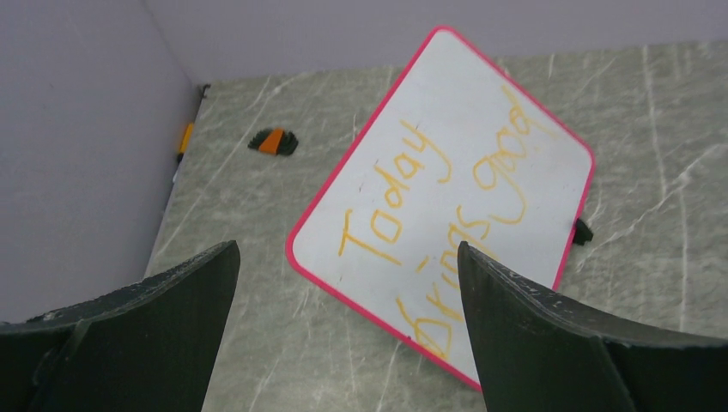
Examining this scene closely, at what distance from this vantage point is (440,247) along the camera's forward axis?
1.223 ft

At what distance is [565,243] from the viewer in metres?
0.434

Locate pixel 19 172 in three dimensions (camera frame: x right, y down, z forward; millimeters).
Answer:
(-354, -36, 378)

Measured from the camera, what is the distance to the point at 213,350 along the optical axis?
0.121 meters

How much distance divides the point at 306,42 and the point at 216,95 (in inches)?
7.66

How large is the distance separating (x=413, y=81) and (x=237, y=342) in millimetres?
372

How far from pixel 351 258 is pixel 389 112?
6.34 inches

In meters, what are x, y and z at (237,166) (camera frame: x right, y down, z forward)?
(-0.201, -0.068, 0.592)

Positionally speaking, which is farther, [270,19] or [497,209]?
[270,19]

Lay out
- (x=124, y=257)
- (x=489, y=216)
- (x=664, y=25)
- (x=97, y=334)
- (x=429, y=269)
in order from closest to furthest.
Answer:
(x=97, y=334)
(x=429, y=269)
(x=489, y=216)
(x=124, y=257)
(x=664, y=25)

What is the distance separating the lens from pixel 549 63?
2.065 ft

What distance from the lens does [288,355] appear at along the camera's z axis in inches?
17.14

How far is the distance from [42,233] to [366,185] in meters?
0.357

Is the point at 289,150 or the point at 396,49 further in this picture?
the point at 396,49

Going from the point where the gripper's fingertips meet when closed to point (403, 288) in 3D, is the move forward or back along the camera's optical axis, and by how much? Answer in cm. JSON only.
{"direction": "forward", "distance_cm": 19.8}

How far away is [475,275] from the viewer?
123mm

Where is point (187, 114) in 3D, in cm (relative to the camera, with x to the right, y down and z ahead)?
(-32.7, -17.5, 68.6)

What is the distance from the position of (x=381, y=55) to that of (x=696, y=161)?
49.9cm

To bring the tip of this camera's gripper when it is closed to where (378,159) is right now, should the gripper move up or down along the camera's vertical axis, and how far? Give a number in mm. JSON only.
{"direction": "up", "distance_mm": 67}

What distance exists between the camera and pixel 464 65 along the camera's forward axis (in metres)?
0.446

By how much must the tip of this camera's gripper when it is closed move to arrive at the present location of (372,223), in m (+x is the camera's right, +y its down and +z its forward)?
(0.015, -0.003, 0.203)

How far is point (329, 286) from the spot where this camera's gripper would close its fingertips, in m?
0.183

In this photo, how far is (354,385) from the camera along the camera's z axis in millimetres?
411

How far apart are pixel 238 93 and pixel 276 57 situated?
0.318 ft

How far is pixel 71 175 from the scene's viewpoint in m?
0.439

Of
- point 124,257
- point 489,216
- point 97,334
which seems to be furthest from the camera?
point 124,257
